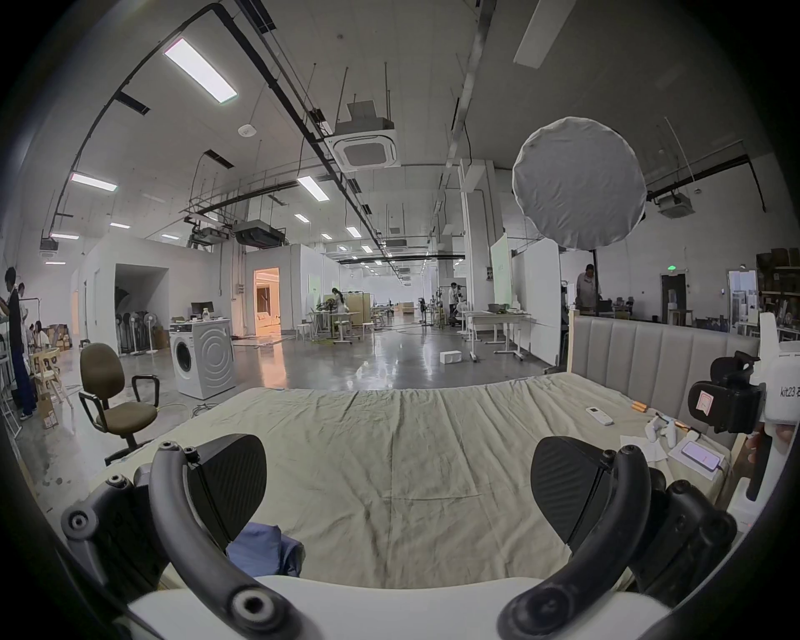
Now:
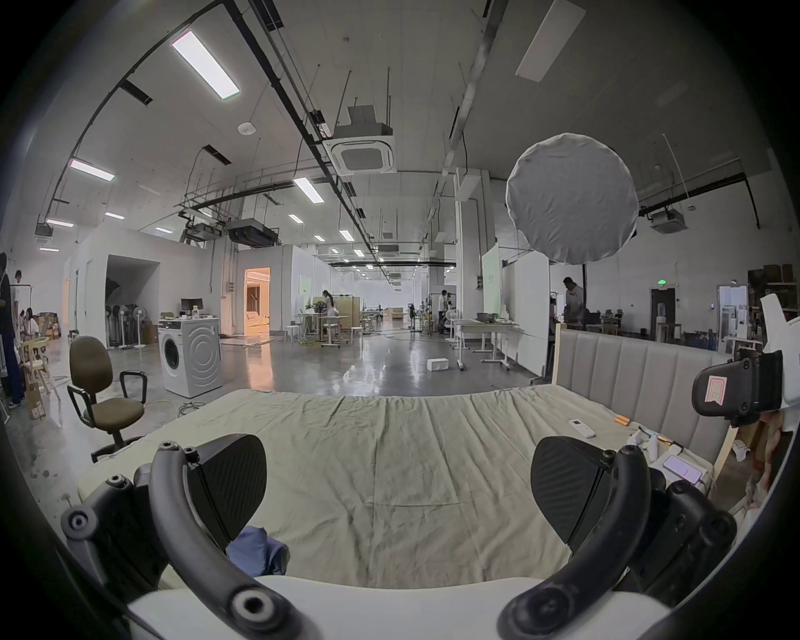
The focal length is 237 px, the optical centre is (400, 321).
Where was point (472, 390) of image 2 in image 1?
[486, 381]
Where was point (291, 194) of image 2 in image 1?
[296, 194]
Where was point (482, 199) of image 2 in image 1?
[487, 189]
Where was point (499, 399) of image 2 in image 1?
[515, 389]
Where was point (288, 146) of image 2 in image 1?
[289, 146]
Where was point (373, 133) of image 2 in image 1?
[375, 128]
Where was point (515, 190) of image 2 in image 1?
[521, 177]
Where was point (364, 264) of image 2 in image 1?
[373, 260]
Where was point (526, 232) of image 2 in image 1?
[534, 218]
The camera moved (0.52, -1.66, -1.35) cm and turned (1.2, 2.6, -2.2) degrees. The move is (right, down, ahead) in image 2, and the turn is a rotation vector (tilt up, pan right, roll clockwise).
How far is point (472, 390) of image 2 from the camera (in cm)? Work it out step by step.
In image 1: (486, 381)
Lens distortion: small
Corrected for the turn = (486, 381) rotated by (-1.2, -2.6, 2.2) degrees = (472, 388)
Parallax in y = 388 − 390 = -2 px, too small to triangulate
Depth by eye ≈ 264.7 cm
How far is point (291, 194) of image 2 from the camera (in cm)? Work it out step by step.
In image 1: (296, 194)
Lens distortion: too large to triangulate
Depth by eye ≈ 650.0 cm
